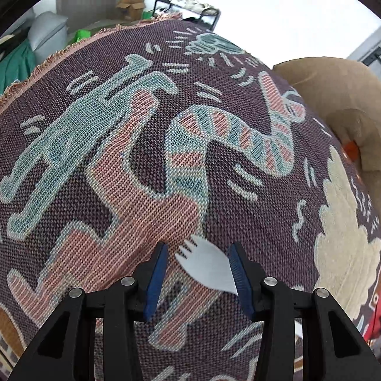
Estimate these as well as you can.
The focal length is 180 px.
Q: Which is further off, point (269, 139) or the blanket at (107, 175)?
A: Point (269, 139)
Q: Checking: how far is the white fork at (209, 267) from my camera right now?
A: 12.1 cm
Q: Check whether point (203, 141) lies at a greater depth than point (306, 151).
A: No
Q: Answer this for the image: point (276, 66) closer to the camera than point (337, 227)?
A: No
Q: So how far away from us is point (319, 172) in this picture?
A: 18.8 cm
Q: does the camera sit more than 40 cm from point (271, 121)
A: No
